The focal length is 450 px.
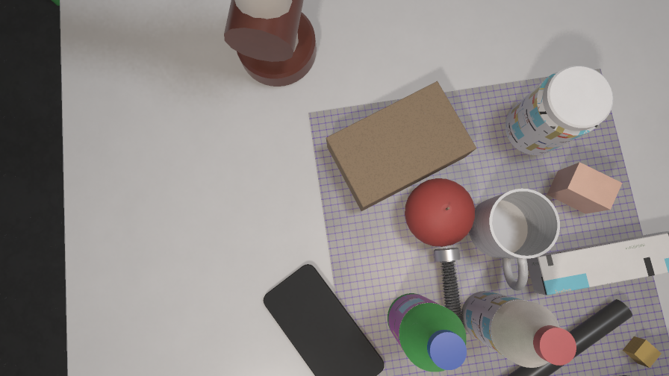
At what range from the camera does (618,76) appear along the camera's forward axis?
0.605m

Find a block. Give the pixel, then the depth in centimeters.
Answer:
(584, 189), 52.7 centimeters

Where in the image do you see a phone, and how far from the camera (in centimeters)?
(321,327), 55.3 centimeters

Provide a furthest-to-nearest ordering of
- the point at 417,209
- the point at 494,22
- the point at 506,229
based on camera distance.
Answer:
the point at 494,22
the point at 506,229
the point at 417,209

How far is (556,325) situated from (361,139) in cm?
28.3

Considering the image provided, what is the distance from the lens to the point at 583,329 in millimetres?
536

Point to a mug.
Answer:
(515, 230)

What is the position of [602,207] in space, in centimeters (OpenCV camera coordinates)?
(31.3, 2.2, 52.7)

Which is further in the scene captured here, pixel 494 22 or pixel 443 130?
pixel 494 22

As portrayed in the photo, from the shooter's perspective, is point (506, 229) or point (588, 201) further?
point (506, 229)

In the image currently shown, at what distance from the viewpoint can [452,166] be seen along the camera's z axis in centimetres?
58.9

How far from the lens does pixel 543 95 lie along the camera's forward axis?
1.592 feet

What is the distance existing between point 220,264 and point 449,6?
1.527ft

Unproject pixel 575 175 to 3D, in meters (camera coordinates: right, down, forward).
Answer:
(0.282, -0.014, 0.529)

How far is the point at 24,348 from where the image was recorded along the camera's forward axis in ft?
4.870

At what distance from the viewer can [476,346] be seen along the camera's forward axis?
55.5 cm

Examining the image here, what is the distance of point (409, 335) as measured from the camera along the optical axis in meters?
0.417

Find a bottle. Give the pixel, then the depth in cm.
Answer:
(428, 333), 39.6 cm

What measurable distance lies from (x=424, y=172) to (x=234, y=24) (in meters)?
0.270

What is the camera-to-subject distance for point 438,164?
536 mm

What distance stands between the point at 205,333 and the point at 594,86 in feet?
1.736
